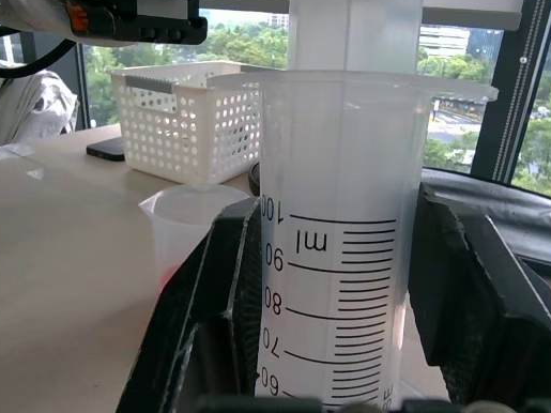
Would you say pixel (417, 150) lies more than 10 cm from where the camera is?
[A] Yes
[B] No
B
camera to pixel (337, 385) distance pls
[A] 6.1 cm
[B] 9.7 cm
B
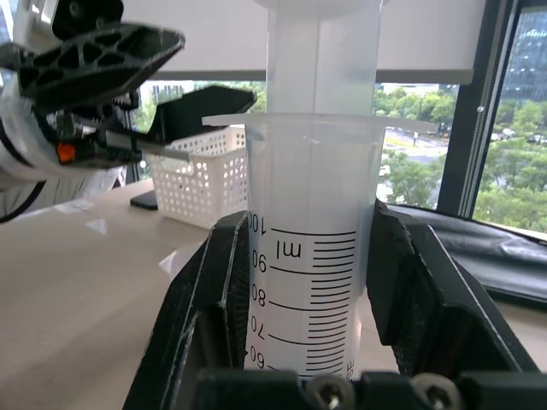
Would you say pixel (468, 36) lies more than 100 cm from where the camera is?
[A] No
[B] Yes
A
camera to pixel (260, 352) distance pls
[A] 4.7 cm
[B] 10.0 cm
[C] 21.2 cm
[D] 44.9 cm
B
